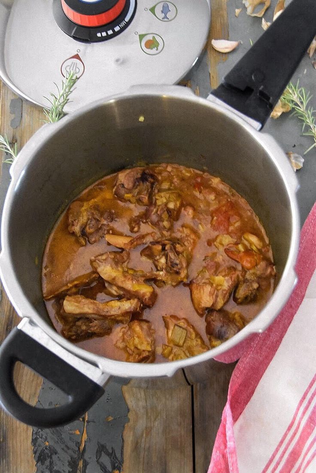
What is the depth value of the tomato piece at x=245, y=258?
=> Around 64.3 cm.
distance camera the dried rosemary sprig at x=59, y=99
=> Around 68.4 cm.
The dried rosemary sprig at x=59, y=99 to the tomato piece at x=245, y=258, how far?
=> Around 24.6 cm.
